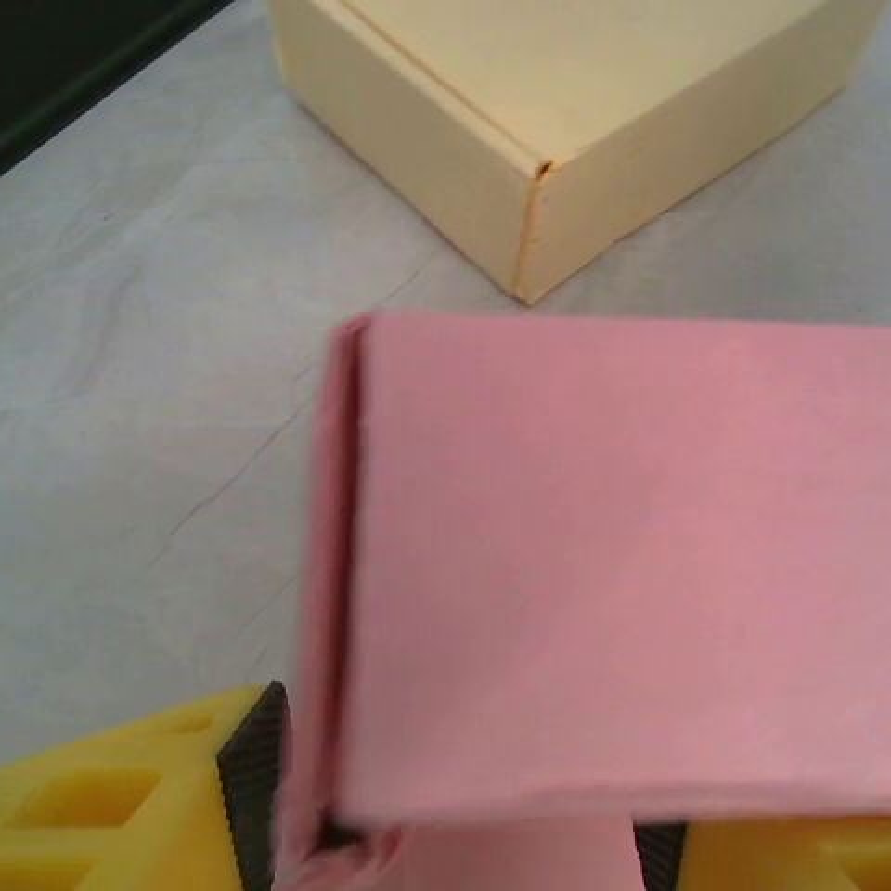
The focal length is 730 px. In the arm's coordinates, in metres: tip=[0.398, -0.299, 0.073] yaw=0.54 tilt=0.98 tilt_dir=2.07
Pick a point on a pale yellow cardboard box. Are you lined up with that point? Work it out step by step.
Pale yellow cardboard box: at (609, 93)
Where the gripper would land if it went straight down: (456, 723)
Gap right in the image ≈ 0.037 m
Gap up in the image ≈ 0.136 m
Image right, in the arm's axes = (cos(yaw), sin(yaw)) = (cos(0.54), sin(0.54)) = (0.858, 0.514)
Image up, in the arm's axes = (-sin(yaw), cos(yaw)) = (-0.514, 0.858)
Move = gap right * image right + gap up * image up = 0.037 * (0.858, 0.514) + 0.136 * (-0.514, 0.858) = (-0.038, 0.136) m
Target = tip + move = (0.398, -0.299) + (-0.038, 0.136) = (0.360, -0.163) m
Distance to move = sqrt((-0.038)^2 + 0.136^2) = 0.141 m
Lined up (within 0.02 m)? 0.141 >= 0.02, so no
